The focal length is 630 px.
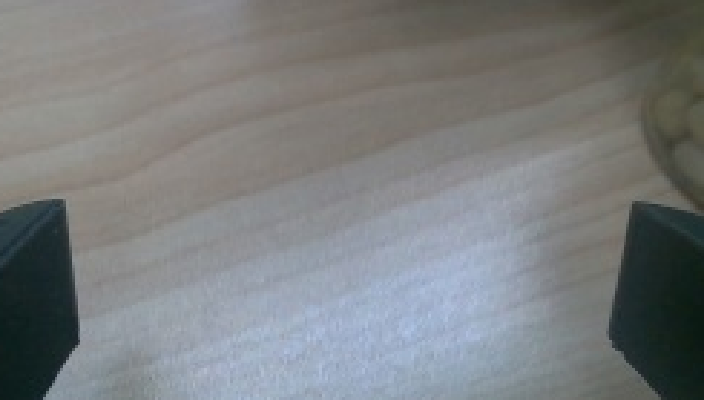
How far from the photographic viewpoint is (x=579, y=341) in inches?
5.64

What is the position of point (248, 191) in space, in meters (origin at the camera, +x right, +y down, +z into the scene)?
(-0.027, -0.002, 0.159)

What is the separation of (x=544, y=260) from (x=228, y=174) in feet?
0.27

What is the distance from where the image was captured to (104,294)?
14.2cm

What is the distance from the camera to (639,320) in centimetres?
9.9

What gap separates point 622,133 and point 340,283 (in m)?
0.09

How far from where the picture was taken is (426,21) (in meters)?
0.20

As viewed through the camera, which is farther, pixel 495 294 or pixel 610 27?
pixel 610 27

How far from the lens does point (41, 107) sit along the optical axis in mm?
172

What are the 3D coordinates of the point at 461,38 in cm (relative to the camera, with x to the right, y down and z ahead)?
(3.3, -5.0, 19.7)

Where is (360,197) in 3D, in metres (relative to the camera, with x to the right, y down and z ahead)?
(0.002, -0.001, 0.161)

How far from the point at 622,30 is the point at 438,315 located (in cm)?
11.9

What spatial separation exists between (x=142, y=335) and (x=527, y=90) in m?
0.12

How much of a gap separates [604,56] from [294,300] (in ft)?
0.41

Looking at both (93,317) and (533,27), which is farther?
(533,27)

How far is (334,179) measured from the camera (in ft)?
0.54

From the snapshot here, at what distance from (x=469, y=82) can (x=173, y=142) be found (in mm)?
87

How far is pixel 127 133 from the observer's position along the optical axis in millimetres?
168

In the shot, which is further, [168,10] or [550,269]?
[168,10]

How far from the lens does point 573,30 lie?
7.98 inches

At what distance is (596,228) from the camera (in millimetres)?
160
